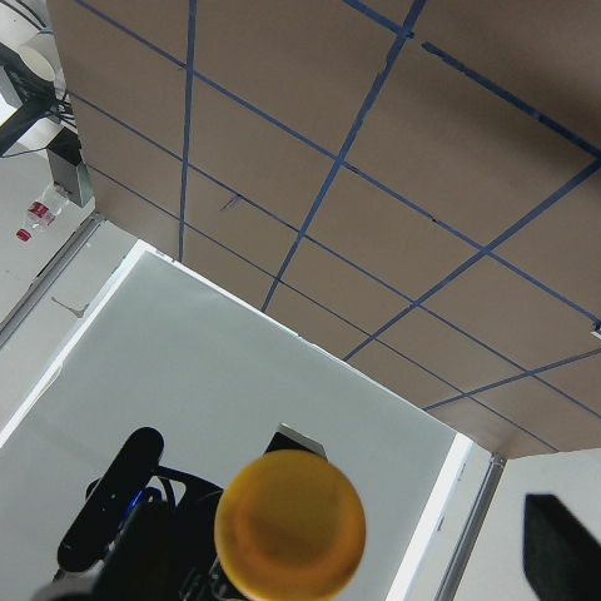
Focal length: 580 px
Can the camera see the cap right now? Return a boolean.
true
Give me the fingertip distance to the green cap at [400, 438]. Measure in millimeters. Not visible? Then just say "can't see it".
can't see it
